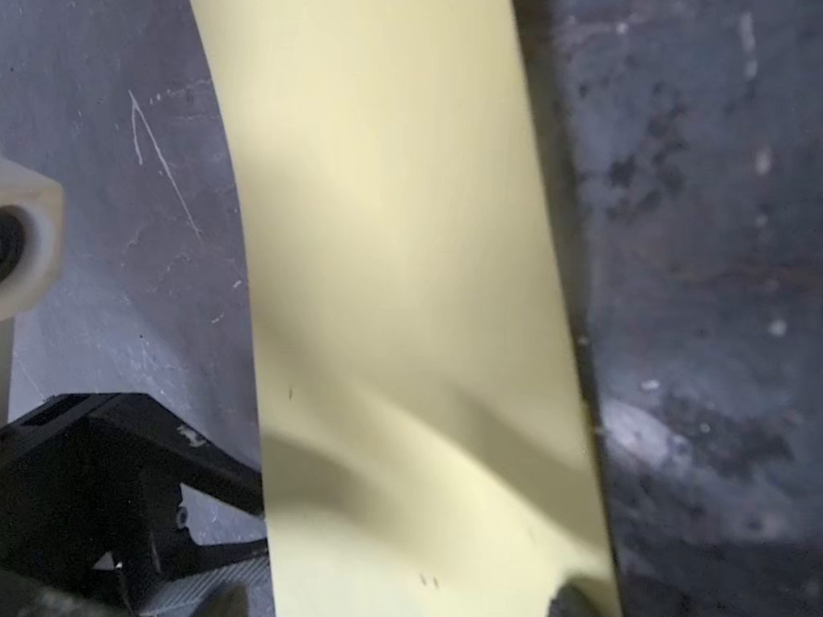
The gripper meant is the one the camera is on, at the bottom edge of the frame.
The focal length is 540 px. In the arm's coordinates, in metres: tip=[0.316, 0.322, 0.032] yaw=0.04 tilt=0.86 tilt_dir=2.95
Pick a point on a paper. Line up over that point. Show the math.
Paper: at (434, 509)
Where the gripper would land: (471, 552)
Error right in the picture ≈ -0.010 m
Error up in the picture ≈ 0.003 m
Picture right, in the arm's axes = (cos(yaw), sin(yaw)) = (cos(0.04), sin(0.04)) = (0.999, 0.040)
Picture up, in the arm's axes = (-sin(yaw), cos(yaw)) = (-0.040, 0.999)
Move = error right × picture right + error up × picture up = -0.010 × (0.999, 0.040) + 0.003 × (-0.040, 0.999) = (-0.010, 0.003) m
Goal = tip + move = (0.316, 0.322) + (-0.010, 0.003) = (0.306, 0.325) m
Distance to move = √((-0.010)² + 0.003²) = 0.010 m
Lined up to begin with (within 0.02 m)? 0.010 < 0.02, so yes
